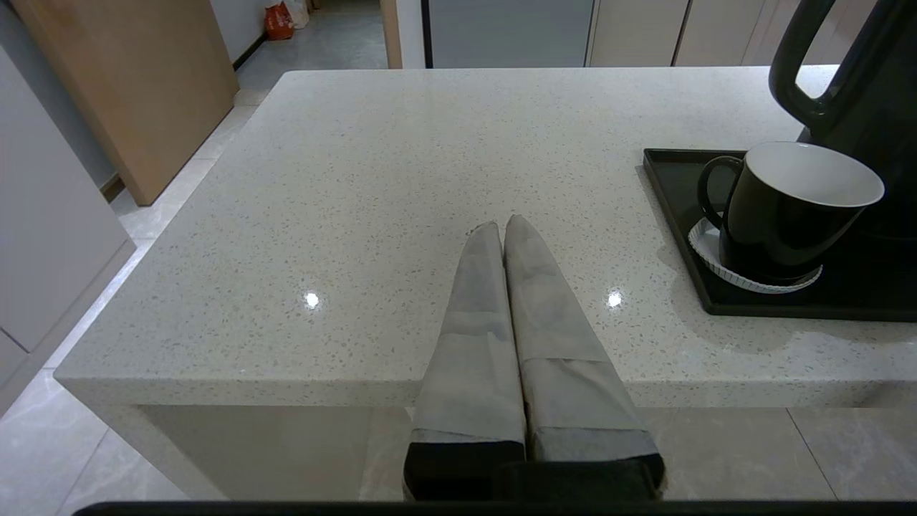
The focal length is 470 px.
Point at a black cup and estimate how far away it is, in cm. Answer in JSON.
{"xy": [804, 188], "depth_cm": 33.5}
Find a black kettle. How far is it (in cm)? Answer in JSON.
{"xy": [857, 119], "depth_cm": 38.1}
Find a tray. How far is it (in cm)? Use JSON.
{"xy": [864, 289], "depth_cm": 38.3}
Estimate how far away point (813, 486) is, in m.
0.935
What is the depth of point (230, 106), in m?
2.251
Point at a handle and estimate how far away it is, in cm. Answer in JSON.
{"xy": [724, 160], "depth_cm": 39.8}
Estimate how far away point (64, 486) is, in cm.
92.2
